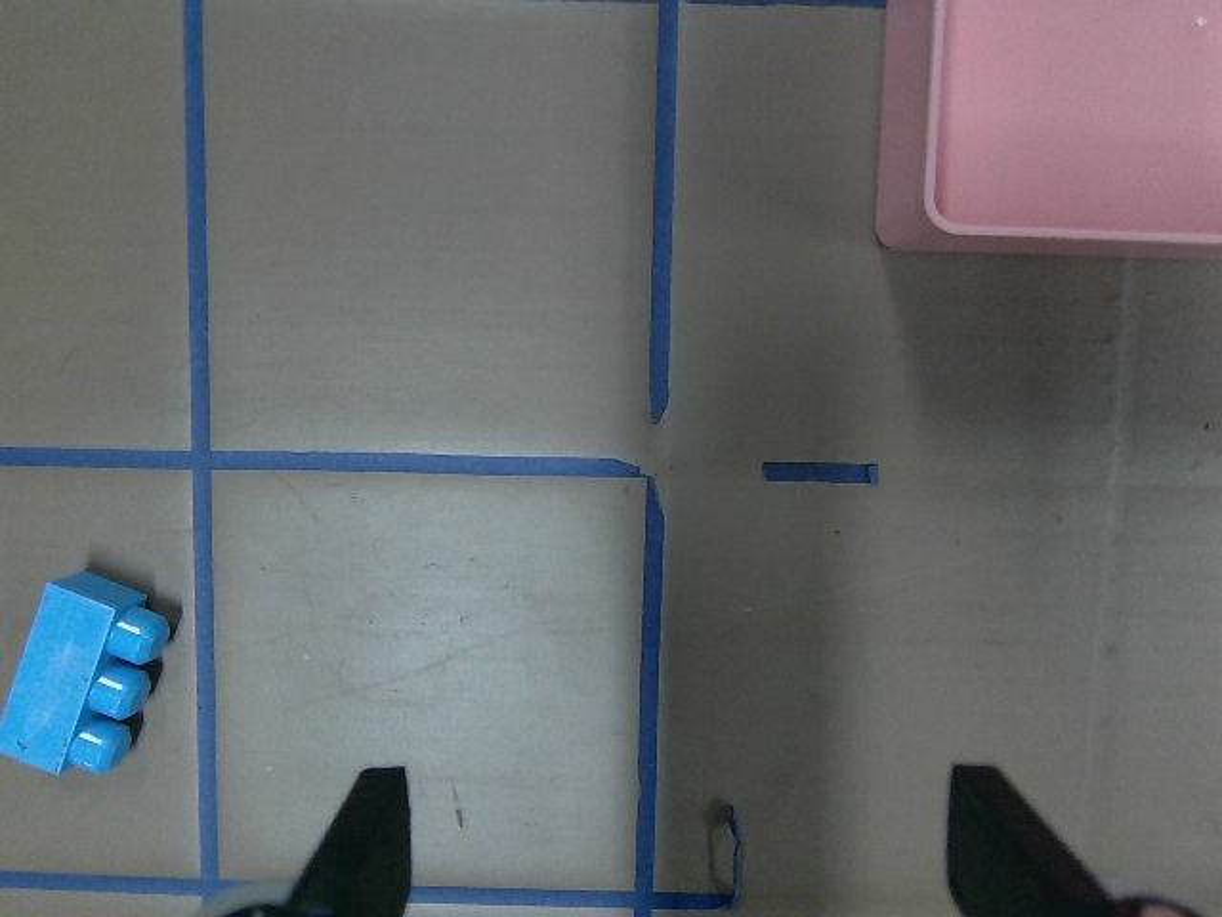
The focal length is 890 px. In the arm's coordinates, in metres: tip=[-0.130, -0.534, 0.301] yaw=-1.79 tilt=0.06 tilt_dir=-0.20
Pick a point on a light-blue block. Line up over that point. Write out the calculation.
Light-blue block: at (79, 682)
Spot straight below the gripper: (645, 540)
Error right in the image ≈ -0.290 m
Error up in the image ≈ -0.064 m
Image right, in the arm's axes = (cos(yaw), sin(yaw)) = (cos(-1.79), sin(-1.79)) = (-0.217, -0.976)
Image up, in the arm's axes = (-sin(yaw), cos(yaw)) = (0.976, -0.217)
Move = error right · image right + error up · image up = -0.290 · (-0.217, -0.976) + (-0.064) · (0.976, -0.217) = (0.000, 0.297) m
Goal = tip + move = (-0.130, -0.534) + (0.000, 0.297) = (-0.130, -0.237) m
Distance to move = √(0.000² + 0.297²) = 0.297 m
Lined up to begin with (within 0.02 m)? 0.297 ≥ 0.02, so no
